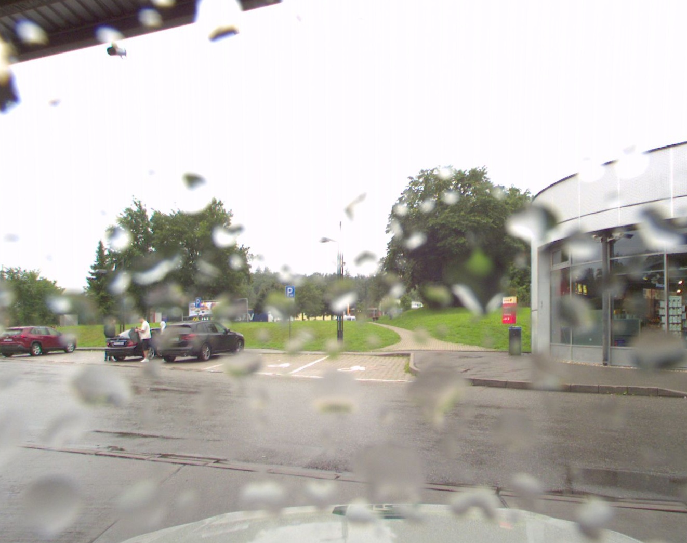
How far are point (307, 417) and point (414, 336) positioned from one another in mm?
19433

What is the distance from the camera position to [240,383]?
12.7 metres

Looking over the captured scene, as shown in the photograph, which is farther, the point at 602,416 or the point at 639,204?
the point at 639,204

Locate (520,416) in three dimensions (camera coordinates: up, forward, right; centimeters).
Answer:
(-217, 736, 270)

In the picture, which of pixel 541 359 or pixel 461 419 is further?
pixel 541 359

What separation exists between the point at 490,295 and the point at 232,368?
26.9 metres

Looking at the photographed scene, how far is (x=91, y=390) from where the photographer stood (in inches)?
448

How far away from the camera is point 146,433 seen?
7.00 meters

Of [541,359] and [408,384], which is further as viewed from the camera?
[541,359]

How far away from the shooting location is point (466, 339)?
76.1 ft

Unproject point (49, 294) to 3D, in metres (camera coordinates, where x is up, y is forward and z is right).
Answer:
(-3.44, 74.98, -42.31)

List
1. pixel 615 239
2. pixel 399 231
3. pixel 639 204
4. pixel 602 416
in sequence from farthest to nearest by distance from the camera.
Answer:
pixel 399 231 → pixel 615 239 → pixel 639 204 → pixel 602 416

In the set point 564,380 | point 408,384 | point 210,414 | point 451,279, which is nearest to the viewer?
point 210,414

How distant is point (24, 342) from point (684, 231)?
99.0 ft

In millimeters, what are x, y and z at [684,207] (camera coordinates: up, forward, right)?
(1508, 11818, 8150)

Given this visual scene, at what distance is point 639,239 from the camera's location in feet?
48.2

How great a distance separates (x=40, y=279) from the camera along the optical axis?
74748 mm

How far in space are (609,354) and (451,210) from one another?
29.9 m

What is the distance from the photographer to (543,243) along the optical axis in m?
16.2

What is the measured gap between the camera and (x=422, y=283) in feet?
175

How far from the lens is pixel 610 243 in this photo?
13.6 meters

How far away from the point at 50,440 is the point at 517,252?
40.7 metres

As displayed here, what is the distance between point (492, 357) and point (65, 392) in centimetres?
1174
